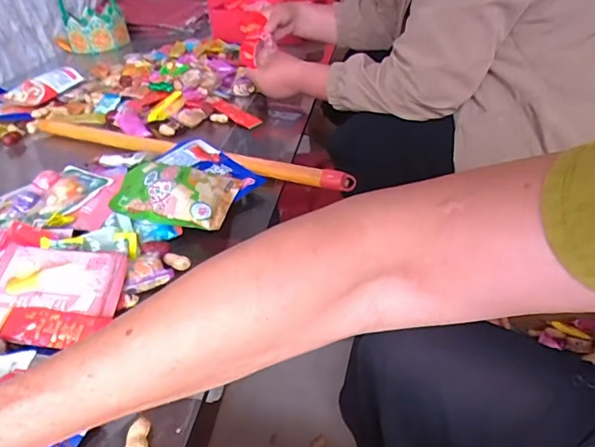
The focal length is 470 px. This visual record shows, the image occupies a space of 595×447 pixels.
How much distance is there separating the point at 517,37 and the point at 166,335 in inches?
26.71

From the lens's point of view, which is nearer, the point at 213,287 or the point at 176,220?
the point at 213,287

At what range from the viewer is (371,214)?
0.252 metres

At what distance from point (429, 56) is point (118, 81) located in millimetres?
707

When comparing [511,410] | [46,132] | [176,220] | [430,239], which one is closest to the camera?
[430,239]

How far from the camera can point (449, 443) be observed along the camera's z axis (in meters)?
0.482

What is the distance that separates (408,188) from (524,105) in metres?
0.593

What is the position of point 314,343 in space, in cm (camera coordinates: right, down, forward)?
(1.0, 6.9, 27.5)

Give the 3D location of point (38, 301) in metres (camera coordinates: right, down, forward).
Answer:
(-0.260, 0.079, 0.475)

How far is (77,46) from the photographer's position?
1.343m

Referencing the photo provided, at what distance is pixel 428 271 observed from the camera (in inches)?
9.48

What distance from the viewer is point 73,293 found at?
0.478 meters

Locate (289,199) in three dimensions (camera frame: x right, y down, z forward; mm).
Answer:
(-16, -51, 1020)

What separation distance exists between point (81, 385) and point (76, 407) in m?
0.011

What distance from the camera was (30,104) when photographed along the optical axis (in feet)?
3.141

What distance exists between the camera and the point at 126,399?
24.9 centimetres

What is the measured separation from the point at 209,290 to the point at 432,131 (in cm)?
58.7

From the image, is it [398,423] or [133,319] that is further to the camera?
[398,423]

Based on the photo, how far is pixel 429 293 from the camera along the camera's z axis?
250mm

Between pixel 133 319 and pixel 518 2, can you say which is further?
pixel 518 2

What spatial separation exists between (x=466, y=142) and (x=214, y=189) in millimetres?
408

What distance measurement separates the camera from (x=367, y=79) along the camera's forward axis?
0.745 metres

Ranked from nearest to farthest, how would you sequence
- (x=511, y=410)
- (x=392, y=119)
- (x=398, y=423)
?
1. (x=511, y=410)
2. (x=398, y=423)
3. (x=392, y=119)
